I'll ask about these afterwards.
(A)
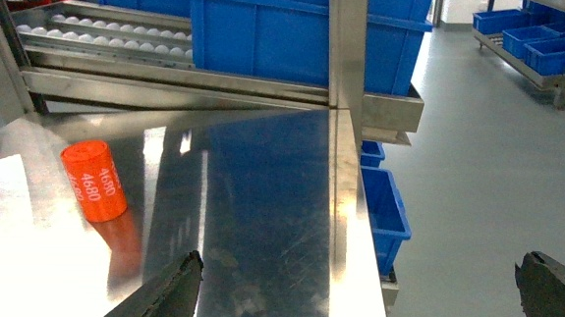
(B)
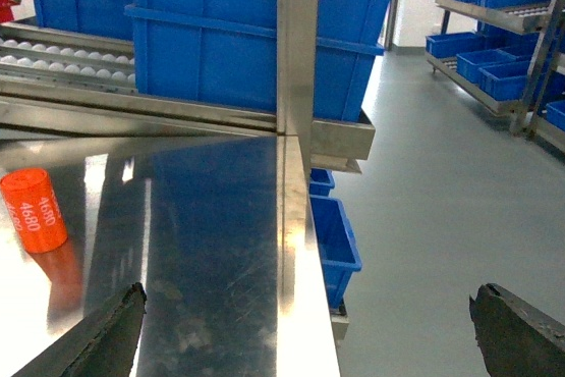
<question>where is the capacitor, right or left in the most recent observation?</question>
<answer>left</answer>
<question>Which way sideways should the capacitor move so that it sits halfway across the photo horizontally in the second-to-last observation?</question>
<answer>right</answer>
